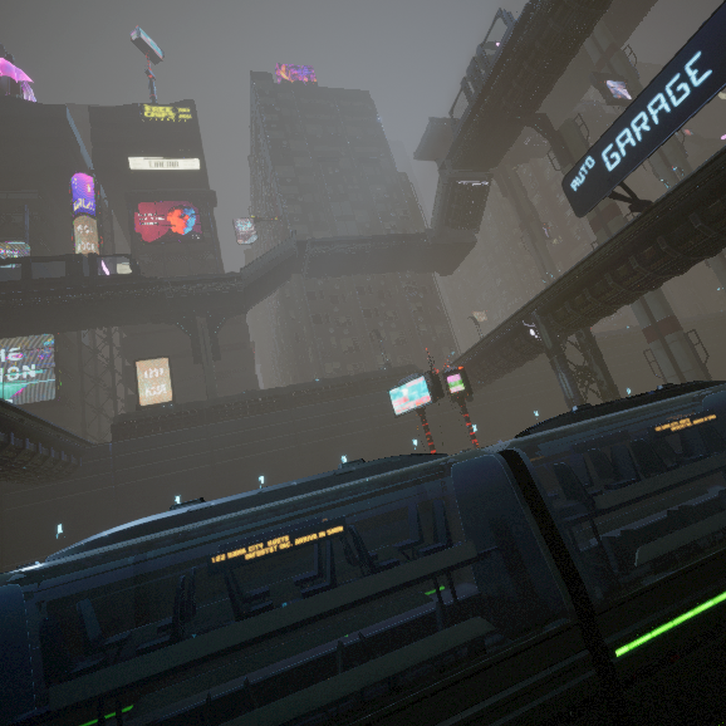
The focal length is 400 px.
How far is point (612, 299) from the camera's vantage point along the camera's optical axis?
19.1 metres

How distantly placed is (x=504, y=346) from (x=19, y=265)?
44147 millimetres

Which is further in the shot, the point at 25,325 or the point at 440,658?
the point at 25,325

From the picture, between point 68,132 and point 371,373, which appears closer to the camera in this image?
point 371,373

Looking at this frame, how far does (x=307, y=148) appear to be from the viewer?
55.5m

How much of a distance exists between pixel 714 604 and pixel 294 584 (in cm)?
706

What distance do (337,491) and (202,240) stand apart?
1535 inches

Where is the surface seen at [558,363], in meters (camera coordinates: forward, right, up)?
(22.48, 11.02, -0.04)

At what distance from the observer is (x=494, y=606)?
26.7 ft

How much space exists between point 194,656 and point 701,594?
7.93 m

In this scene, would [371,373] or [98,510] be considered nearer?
[98,510]

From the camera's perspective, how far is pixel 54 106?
1868 inches

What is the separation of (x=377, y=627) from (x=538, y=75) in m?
33.6

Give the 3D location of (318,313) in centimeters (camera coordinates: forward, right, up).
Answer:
(4540, -500, 559)

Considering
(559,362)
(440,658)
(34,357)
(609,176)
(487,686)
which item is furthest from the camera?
(34,357)

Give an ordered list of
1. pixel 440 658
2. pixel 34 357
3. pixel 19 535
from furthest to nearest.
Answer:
pixel 34 357 > pixel 19 535 > pixel 440 658

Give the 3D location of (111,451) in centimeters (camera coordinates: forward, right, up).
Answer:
(2688, -1668, -587)

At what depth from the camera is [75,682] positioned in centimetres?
458

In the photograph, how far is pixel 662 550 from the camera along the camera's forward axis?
6993 millimetres

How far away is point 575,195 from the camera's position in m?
16.7

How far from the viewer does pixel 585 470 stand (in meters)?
8.95

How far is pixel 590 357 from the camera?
2286 cm

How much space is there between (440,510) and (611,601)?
9.56 feet
